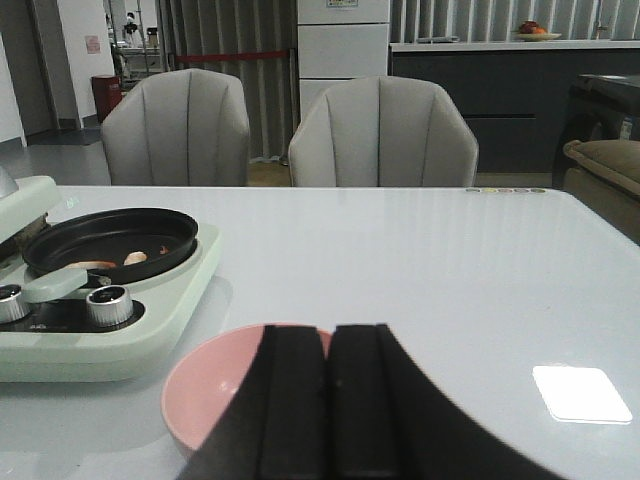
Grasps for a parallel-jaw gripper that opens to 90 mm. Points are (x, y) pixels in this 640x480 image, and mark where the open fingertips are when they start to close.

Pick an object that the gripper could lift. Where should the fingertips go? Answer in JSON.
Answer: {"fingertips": [[73, 319], [145, 304]]}

